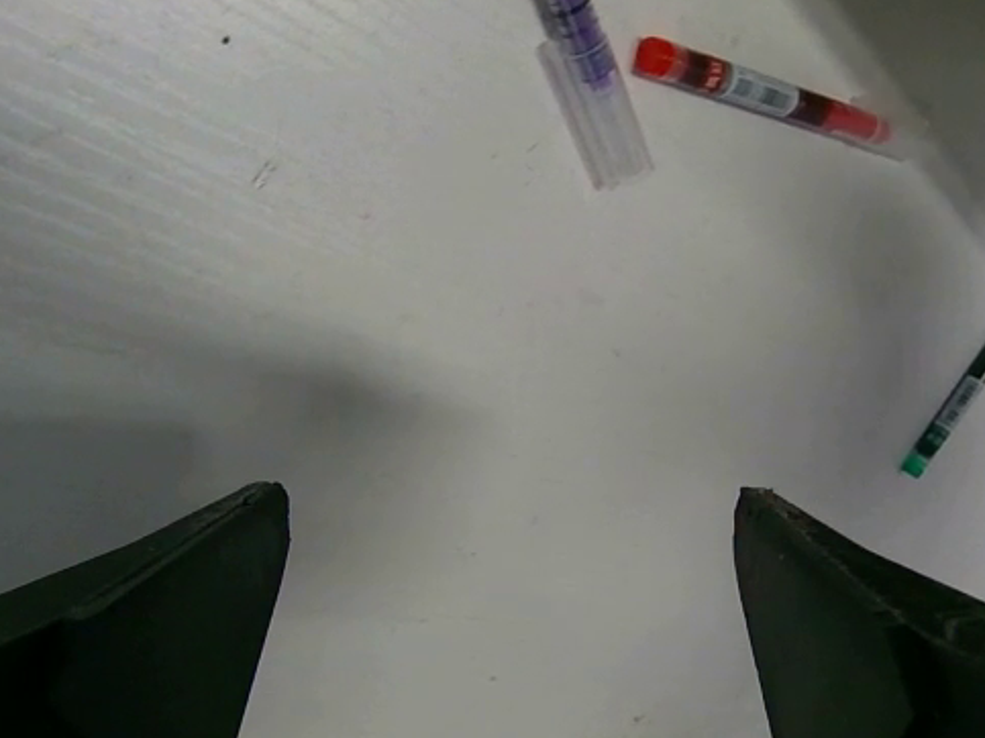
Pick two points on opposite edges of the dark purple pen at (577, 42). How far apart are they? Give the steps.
True size ≈ 1.7 cm
Edges: (539, 58), (603, 33)
Size in pixels = √((603 − 539)² + (58 − 33)²) = 69 px
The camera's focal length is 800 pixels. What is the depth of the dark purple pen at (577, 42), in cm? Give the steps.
Distance = focal length × true size ÷ size in pixels = 800 × 1.7 ÷ 69 = 19.7 cm
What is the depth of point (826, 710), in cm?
10.2
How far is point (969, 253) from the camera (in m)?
0.357
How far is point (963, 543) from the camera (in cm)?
51.8
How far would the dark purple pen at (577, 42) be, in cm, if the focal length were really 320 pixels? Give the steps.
Distance = focal length × true size ÷ size in pixels = 320 × 1.7 ÷ 69 = 7.9 cm
